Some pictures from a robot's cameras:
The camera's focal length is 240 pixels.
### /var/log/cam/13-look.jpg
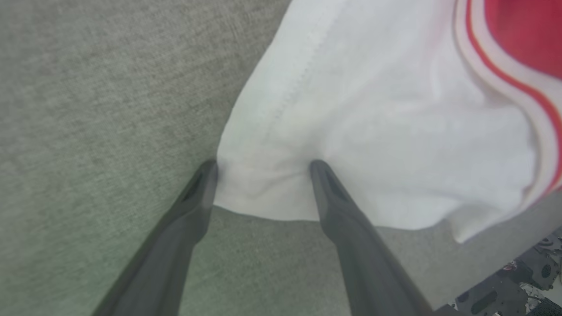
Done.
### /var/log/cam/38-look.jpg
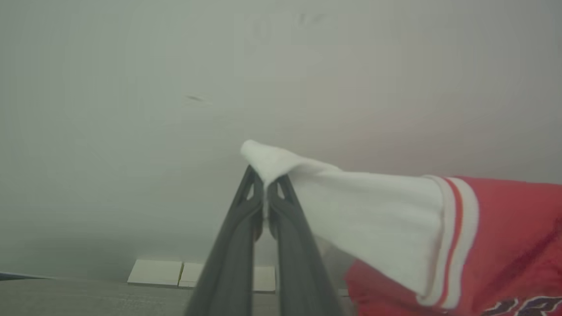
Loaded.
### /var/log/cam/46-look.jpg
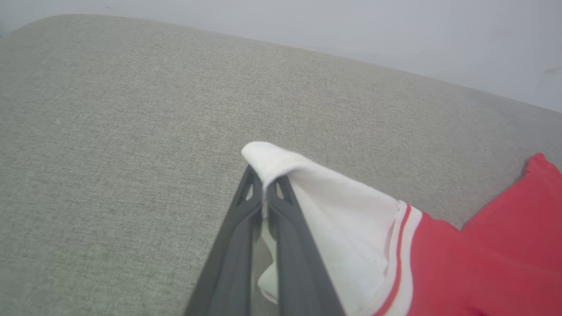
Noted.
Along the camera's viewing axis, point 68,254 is 142 millimeters out.
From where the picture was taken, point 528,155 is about 305 millimeters away.
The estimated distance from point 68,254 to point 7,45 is 314 millimeters.
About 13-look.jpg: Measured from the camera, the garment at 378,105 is 100 millimeters away.
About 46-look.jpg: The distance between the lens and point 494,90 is 650 millimeters.
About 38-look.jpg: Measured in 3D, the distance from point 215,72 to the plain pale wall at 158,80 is 65 millimeters.
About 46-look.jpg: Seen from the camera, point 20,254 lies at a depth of 136 millimeters.
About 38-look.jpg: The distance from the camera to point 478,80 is 245 millimeters.
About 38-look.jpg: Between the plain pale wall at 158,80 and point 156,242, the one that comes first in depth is the plain pale wall at 158,80.
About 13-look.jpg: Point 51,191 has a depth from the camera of 82 millimeters.
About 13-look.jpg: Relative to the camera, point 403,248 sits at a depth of 125 millimeters.
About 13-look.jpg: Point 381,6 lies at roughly 90 millimeters from the camera.
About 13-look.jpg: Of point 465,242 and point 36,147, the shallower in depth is point 36,147.
